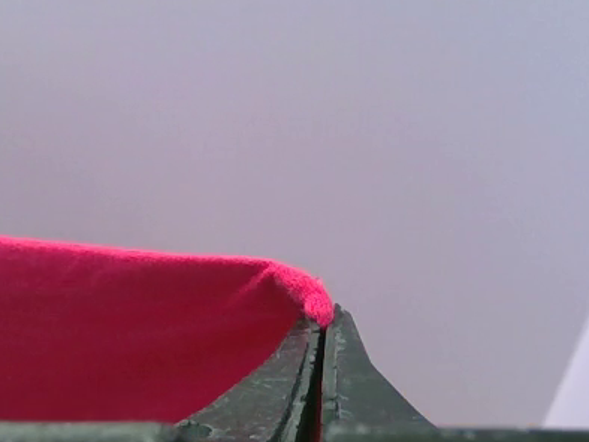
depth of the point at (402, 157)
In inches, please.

Estimated at 28.2in.

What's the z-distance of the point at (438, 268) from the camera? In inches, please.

The point at (438, 268) sits about 29.2in away.

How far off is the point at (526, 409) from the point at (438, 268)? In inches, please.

Around 9.4in.

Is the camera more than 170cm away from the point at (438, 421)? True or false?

false

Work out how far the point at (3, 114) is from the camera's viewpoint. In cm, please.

Roughly 79.4cm.

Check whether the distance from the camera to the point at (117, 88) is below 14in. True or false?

false

